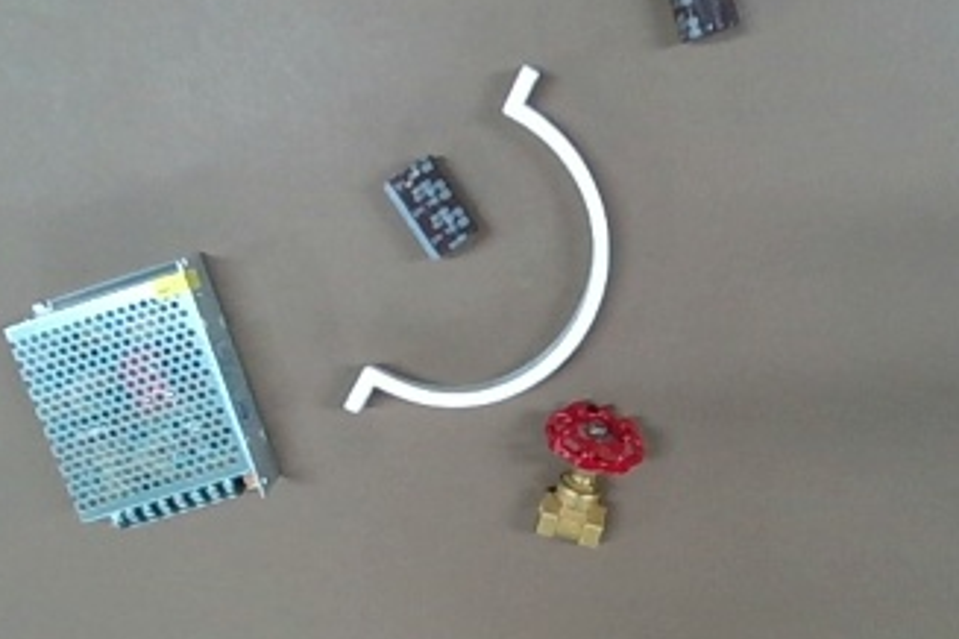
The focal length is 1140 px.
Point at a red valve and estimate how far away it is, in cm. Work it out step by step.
Position in the image: (590, 435)
Endpoints: (546, 438), (640, 438)
Span in the image = 640 − 546 = 94 px
True span ≈ 4.9 cm
Depth = focal length × true span ÷ span in the image = 1140 × 4.9 ÷ 94 = 59.4 cm
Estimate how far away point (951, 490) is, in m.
0.613
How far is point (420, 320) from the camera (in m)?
0.606
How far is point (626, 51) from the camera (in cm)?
57.7
